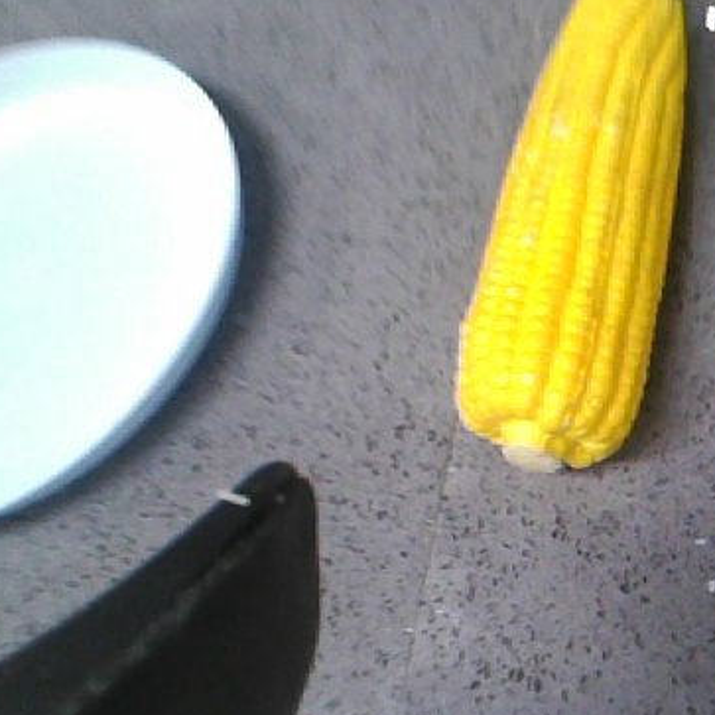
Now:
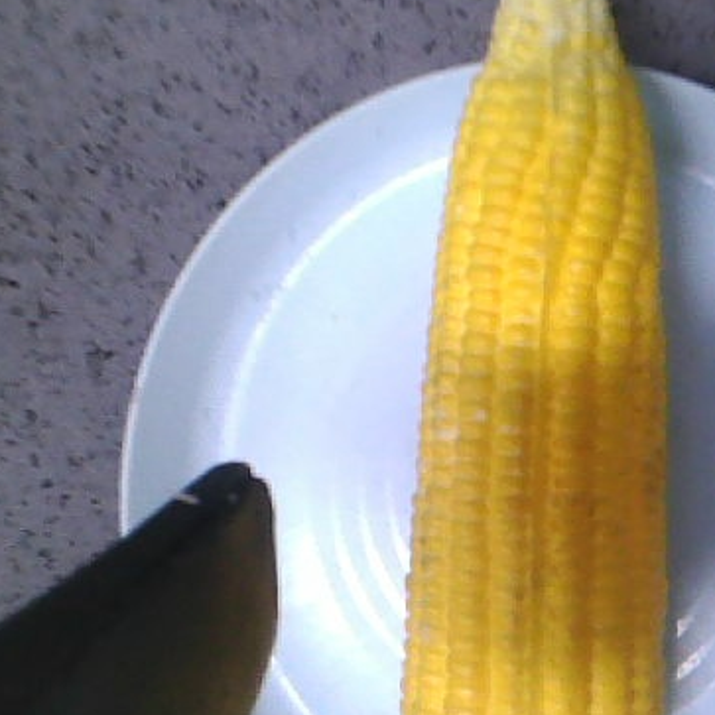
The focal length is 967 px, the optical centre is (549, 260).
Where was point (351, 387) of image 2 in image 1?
out of view
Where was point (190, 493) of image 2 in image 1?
on the gripper
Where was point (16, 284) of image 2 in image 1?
out of view
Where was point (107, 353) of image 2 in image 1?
out of view
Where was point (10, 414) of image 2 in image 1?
out of view
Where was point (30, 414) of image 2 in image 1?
out of view
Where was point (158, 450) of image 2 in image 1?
out of view
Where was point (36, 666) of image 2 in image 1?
on the gripper
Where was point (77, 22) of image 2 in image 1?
out of view
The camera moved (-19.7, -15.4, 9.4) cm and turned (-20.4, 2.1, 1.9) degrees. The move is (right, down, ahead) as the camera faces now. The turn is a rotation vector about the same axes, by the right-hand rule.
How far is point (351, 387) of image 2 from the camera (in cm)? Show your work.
In image 1: out of view, so can't triangulate
Depth by eye ≈ 23.0 cm
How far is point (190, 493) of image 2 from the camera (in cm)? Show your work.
In image 1: it moves with the camera, so can't triangulate
Depth by eye ≈ 10.4 cm
